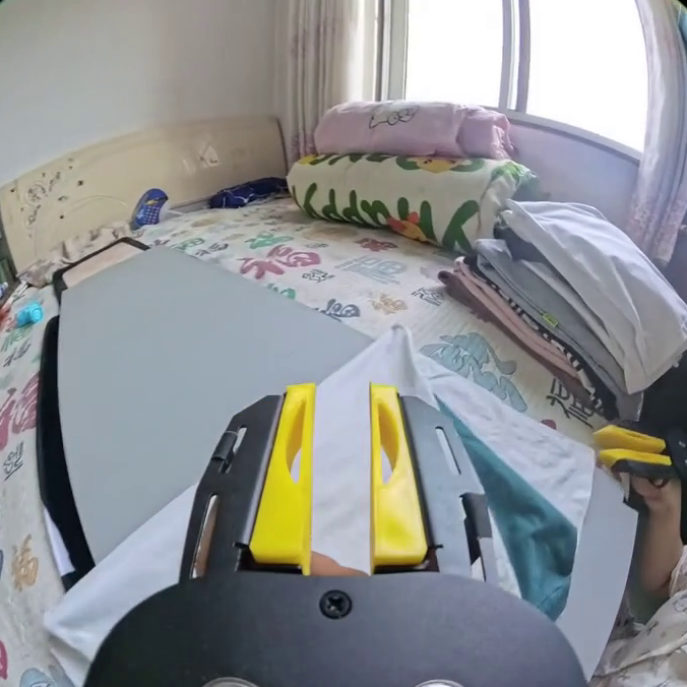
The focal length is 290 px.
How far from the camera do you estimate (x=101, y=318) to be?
3.073 ft

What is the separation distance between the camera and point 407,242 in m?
1.596

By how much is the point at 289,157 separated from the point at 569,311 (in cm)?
379.5

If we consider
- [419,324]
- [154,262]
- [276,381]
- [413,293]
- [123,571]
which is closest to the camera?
[123,571]

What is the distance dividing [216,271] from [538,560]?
55.76 inches

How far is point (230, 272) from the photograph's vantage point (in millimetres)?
1179

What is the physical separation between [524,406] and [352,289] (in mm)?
693

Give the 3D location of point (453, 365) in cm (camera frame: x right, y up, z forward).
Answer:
(28.8, -5.2, 71.1)

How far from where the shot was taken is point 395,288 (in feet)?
3.470

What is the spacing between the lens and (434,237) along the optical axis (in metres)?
1.475

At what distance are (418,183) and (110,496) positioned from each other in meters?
1.751

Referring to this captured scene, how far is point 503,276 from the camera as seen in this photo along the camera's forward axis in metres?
0.845

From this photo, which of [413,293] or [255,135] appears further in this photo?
[255,135]

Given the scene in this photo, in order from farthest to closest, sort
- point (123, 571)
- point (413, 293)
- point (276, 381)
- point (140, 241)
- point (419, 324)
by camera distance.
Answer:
point (140, 241) > point (413, 293) > point (419, 324) > point (276, 381) > point (123, 571)

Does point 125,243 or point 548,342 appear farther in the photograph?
point 125,243

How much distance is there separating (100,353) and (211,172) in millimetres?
3081

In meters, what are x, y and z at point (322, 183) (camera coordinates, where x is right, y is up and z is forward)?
(-0.142, 1.122, 1.842)

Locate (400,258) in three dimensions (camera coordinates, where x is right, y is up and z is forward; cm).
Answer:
(27.3, 40.8, 132.7)

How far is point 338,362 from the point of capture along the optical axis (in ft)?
2.251

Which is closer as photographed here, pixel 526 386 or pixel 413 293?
pixel 526 386

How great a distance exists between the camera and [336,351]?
0.721 meters

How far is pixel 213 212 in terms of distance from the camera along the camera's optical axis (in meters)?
2.453

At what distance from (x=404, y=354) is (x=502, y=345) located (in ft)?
1.152
